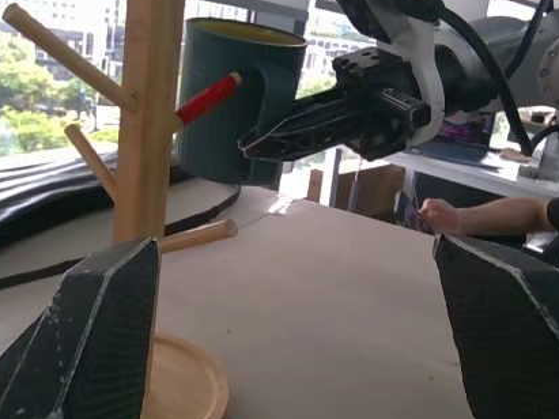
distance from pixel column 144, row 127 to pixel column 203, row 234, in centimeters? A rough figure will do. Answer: 6
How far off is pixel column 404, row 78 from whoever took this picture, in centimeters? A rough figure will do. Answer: 33
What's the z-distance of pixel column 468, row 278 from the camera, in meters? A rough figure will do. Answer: 0.09
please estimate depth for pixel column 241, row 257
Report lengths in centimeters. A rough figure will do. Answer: 58
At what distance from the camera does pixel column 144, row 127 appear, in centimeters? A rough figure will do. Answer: 26
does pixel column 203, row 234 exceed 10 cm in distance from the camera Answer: yep
